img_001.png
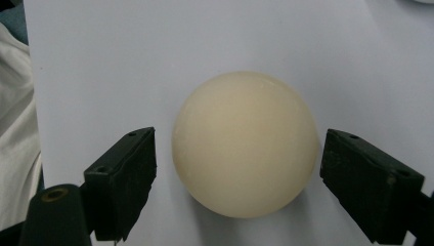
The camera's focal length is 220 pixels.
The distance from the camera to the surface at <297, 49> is 14 cm.
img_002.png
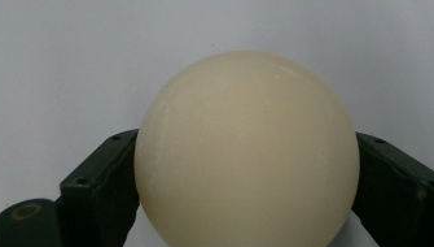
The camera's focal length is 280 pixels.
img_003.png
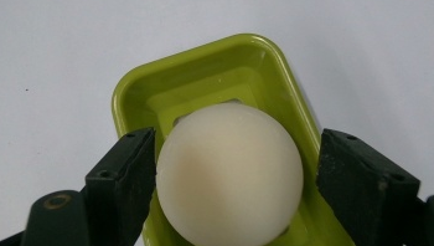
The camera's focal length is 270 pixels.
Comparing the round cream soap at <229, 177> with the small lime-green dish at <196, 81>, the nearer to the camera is the round cream soap.
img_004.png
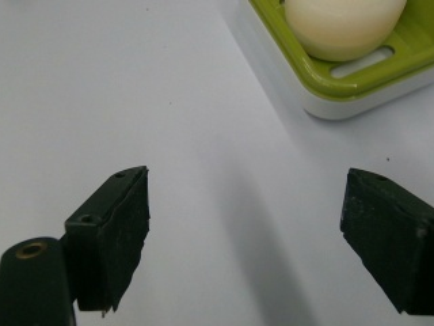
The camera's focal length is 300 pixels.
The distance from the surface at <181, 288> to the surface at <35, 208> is 11 cm.
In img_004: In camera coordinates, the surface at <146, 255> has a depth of 17 cm.
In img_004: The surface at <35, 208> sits 19 cm from the camera.
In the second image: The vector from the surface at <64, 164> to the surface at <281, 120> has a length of 9 cm.
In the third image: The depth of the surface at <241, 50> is 14 cm.
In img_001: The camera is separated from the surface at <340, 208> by 12 cm.
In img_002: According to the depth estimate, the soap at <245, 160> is 7 cm from the camera.
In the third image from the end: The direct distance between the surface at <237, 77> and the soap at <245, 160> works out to 2 cm.
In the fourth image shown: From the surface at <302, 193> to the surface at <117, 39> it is 19 cm.
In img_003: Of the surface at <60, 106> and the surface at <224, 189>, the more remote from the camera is the surface at <60, 106>.
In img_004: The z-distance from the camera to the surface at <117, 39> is 23 cm.
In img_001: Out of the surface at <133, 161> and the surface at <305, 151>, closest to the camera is the surface at <133, 161>.
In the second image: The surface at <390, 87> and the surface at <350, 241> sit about 6 cm from each other.
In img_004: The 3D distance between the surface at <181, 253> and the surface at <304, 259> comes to 7 cm.
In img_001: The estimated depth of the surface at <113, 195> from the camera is 6 cm.
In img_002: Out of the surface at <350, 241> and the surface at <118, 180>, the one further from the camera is the surface at <350, 241>.
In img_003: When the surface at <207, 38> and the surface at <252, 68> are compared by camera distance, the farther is the surface at <207, 38>.
